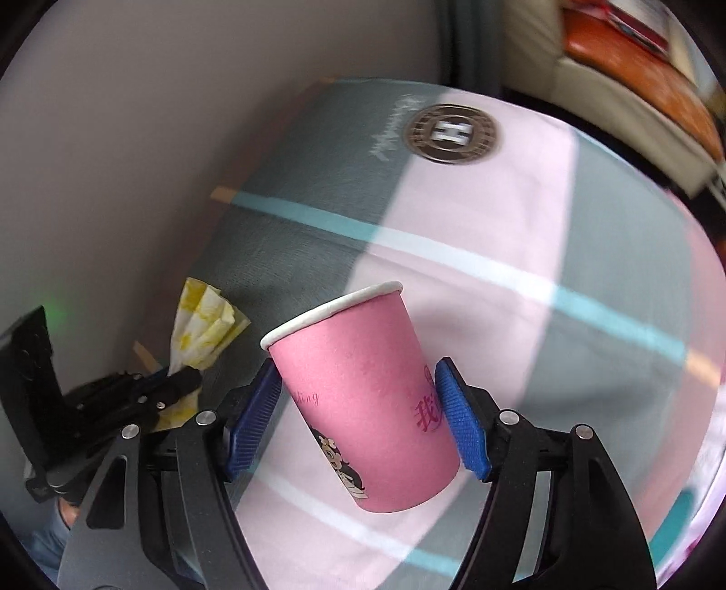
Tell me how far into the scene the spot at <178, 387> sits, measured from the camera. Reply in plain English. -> The spot at <178, 387> is at a depth of 15.1 cm.
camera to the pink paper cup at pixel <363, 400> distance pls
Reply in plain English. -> The distance between the lens and the pink paper cup at pixel <363, 400> is 8.9 cm.
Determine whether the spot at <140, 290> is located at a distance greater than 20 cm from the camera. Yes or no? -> yes
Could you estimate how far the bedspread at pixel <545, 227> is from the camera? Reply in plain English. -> The estimated depth of the bedspread at pixel <545, 227> from the camera is 16.1 cm.
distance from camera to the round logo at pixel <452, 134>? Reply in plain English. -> The photo places the round logo at pixel <452, 134> at a depth of 20.1 cm.
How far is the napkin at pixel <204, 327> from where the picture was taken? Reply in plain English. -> The napkin at pixel <204, 327> lies at roughly 16.6 cm from the camera.
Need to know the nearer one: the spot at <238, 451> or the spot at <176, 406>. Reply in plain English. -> Depth-wise, of the spot at <238, 451> and the spot at <176, 406>, the nearer is the spot at <238, 451>.
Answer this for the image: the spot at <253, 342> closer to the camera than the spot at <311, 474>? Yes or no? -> no
